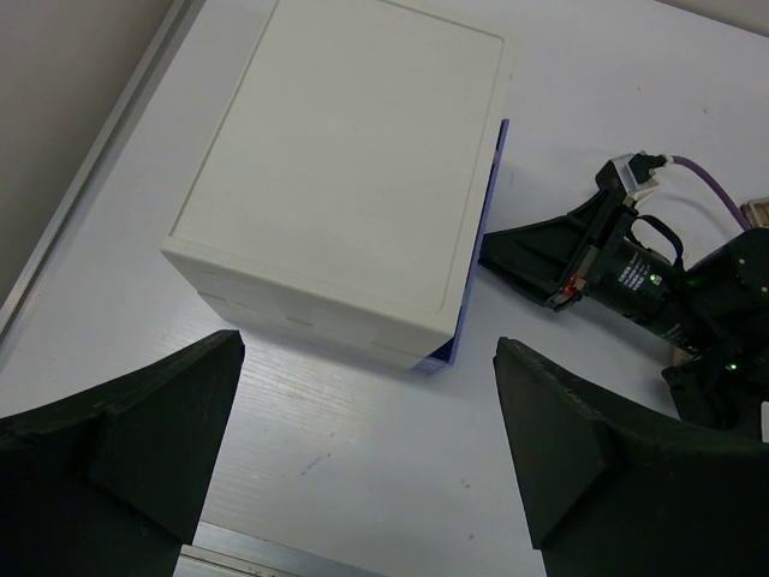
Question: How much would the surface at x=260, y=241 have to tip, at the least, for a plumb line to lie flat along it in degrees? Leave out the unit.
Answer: 89

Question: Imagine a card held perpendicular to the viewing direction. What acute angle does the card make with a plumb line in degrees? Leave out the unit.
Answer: 72

